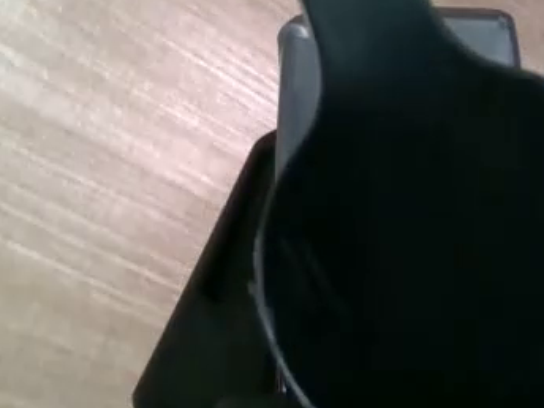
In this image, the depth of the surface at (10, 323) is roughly 9 in.
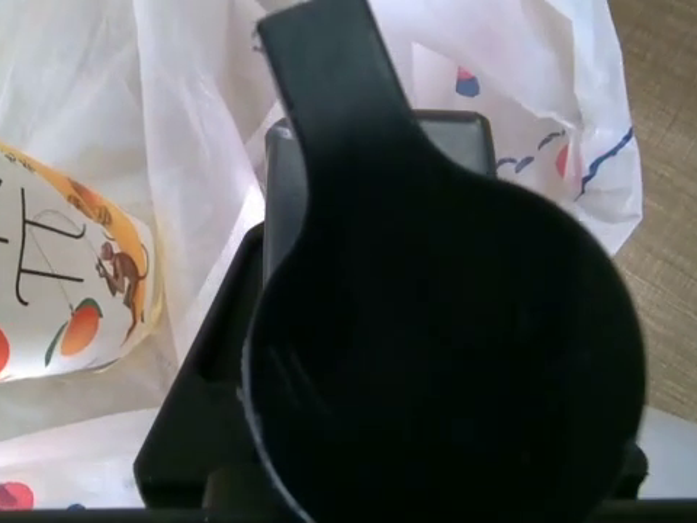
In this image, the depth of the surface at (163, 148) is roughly 7 in.
